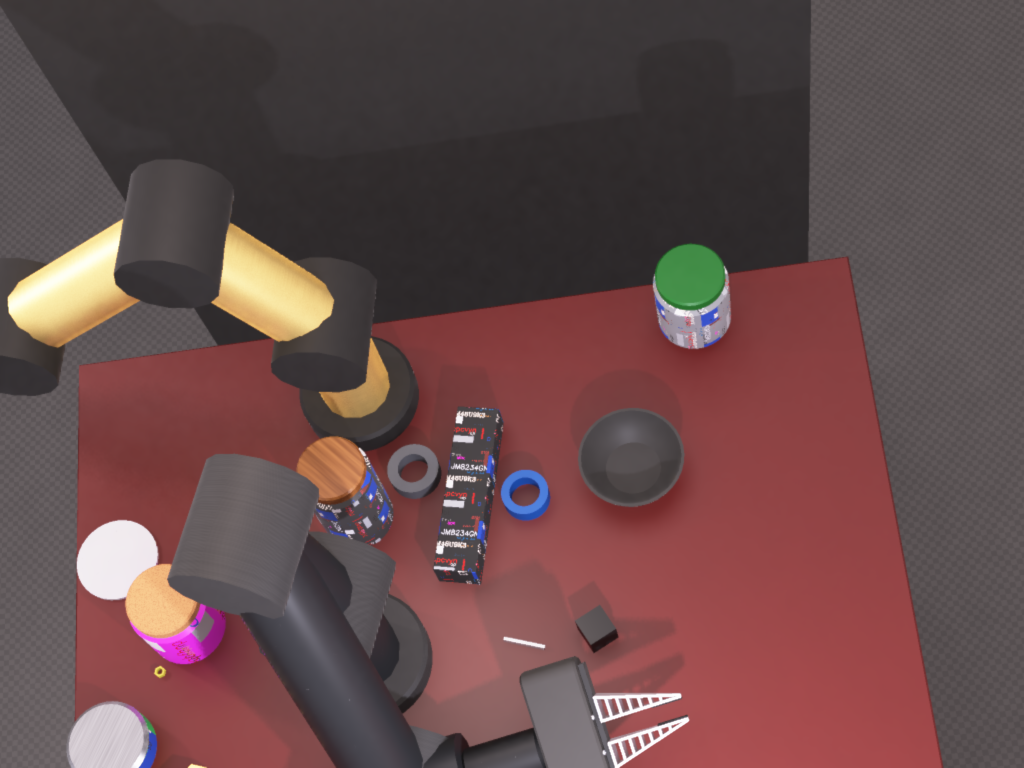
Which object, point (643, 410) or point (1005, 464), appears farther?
point (1005, 464)

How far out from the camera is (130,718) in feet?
6.201

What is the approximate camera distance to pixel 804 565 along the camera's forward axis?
1897 mm

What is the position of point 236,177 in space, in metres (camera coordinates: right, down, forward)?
(-0.349, -0.261, 2.393)

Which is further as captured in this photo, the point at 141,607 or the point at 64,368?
the point at 64,368

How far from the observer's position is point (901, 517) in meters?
2.784

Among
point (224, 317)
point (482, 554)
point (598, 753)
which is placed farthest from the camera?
point (224, 317)

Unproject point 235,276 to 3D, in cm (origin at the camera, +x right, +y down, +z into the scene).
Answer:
(-25.4, -9.9, 173.9)

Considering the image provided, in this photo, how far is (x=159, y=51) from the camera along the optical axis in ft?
7.021

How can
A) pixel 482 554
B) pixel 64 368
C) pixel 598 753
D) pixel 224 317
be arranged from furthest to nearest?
1. pixel 64 368
2. pixel 224 317
3. pixel 482 554
4. pixel 598 753

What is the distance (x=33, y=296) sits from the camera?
69.66 inches

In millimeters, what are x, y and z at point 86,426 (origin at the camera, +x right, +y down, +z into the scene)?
(-466, 47, 2074)

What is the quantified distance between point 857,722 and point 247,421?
28.29 inches

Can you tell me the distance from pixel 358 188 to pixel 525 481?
2.064 feet

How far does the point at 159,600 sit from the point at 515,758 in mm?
390

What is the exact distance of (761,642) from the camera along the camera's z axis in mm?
1870

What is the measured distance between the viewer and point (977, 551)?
274.7 cm

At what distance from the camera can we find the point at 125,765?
73.64 inches

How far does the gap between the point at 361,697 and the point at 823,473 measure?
54.8 centimetres

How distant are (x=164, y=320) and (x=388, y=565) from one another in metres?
1.447

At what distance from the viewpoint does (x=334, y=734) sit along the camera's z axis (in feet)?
5.589

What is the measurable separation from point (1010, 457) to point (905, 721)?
42.01 inches
